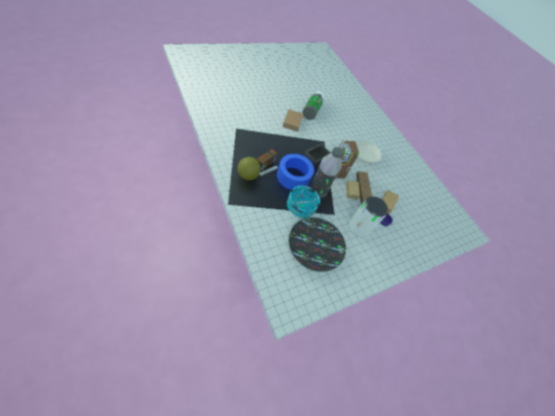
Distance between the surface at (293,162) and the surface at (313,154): 11 centimeters
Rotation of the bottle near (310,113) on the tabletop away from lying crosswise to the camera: 68 degrees
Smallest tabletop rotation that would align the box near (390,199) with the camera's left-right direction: 56 degrees
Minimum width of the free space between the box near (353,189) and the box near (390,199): 7 centimeters
